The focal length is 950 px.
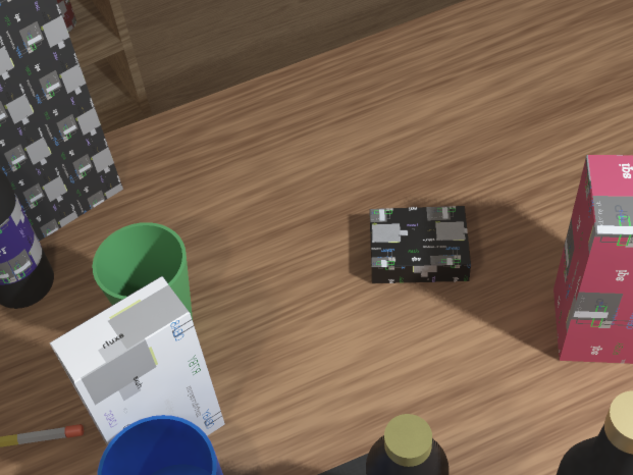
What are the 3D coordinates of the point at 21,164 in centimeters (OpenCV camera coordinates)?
(-26.4, -6.5, 84.2)

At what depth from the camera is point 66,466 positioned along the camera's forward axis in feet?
2.542

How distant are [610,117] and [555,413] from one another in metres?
0.338

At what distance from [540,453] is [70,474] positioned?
37.9 cm

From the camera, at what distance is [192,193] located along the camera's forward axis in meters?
0.942

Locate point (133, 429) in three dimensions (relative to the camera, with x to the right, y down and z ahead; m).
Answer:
(-0.136, 0.142, 0.699)

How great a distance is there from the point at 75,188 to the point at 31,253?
0.096m

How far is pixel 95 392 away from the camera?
64.4cm

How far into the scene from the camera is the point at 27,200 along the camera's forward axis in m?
0.873

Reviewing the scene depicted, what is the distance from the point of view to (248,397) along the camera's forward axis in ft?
2.636

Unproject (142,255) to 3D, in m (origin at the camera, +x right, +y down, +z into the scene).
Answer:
(-0.151, 0.015, 0.815)

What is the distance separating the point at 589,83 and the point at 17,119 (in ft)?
1.885

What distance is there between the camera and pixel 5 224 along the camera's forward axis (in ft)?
2.587

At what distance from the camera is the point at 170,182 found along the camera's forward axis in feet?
3.123

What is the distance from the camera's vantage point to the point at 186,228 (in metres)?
0.916

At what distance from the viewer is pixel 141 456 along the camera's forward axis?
73.3cm
